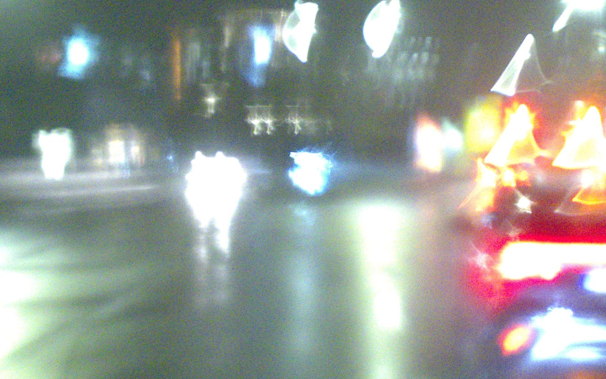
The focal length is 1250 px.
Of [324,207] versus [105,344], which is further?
[324,207]

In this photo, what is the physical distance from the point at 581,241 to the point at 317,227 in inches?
1901

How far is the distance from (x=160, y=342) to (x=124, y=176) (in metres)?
67.8

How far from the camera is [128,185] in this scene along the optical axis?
7845 centimetres

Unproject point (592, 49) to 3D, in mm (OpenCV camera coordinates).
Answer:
(12503, -5996, 54199)

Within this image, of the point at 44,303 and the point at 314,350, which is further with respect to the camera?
the point at 44,303

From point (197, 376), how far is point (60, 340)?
6.58ft

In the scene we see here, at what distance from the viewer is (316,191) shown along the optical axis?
55.9m

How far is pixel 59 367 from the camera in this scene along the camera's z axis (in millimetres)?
9949

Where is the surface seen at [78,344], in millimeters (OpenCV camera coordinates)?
(-2041, 1397, 11370)

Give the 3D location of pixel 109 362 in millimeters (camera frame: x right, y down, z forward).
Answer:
(-1571, 1397, 10189)

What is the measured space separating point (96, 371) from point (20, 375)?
629mm

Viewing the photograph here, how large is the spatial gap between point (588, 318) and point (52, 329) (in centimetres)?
657

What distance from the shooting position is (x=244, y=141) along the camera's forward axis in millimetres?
56168

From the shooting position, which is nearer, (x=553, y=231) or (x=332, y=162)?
(x=553, y=231)

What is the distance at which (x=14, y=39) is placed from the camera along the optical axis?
4665 cm

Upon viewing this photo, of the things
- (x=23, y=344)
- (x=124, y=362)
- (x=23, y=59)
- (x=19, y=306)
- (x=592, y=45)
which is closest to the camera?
(x=124, y=362)

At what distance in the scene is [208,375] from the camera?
962 centimetres

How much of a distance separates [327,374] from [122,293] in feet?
21.6

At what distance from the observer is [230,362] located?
10.5 meters

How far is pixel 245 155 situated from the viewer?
56.3m

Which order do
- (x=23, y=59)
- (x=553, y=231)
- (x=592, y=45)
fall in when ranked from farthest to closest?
(x=592, y=45), (x=23, y=59), (x=553, y=231)

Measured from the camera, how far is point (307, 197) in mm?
55932
